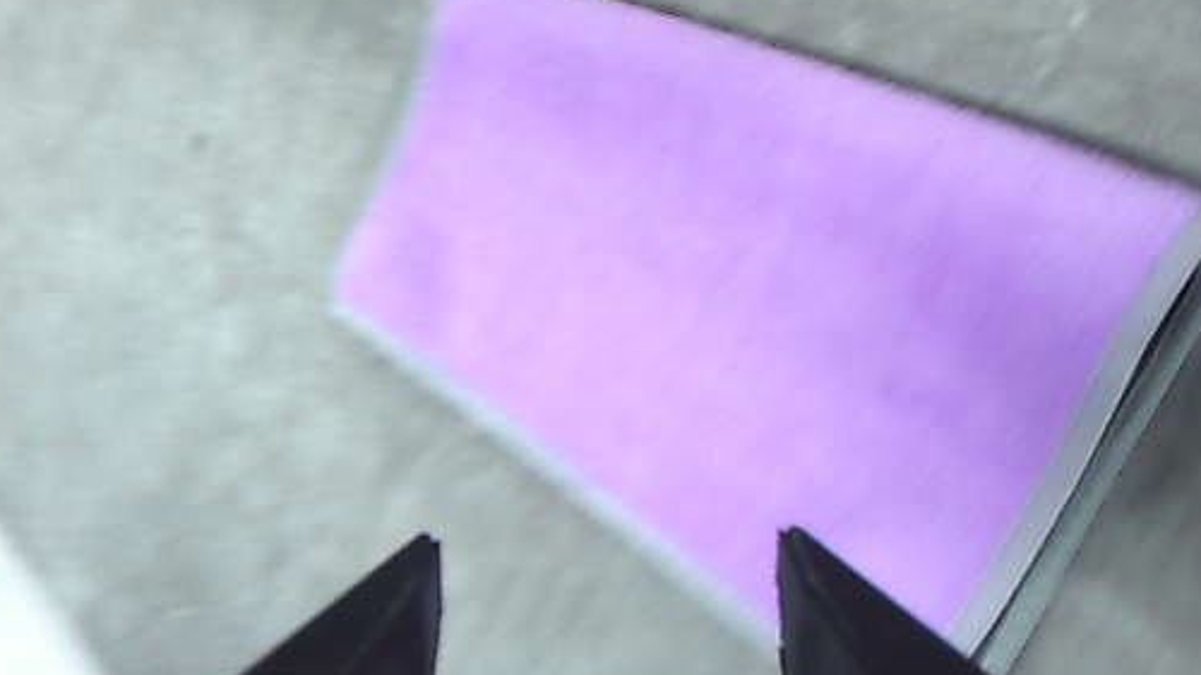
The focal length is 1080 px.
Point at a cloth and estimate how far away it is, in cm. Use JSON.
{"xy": [762, 289], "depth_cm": 26.1}
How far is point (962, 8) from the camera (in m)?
0.255
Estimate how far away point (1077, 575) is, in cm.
21.2
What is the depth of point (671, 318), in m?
0.276
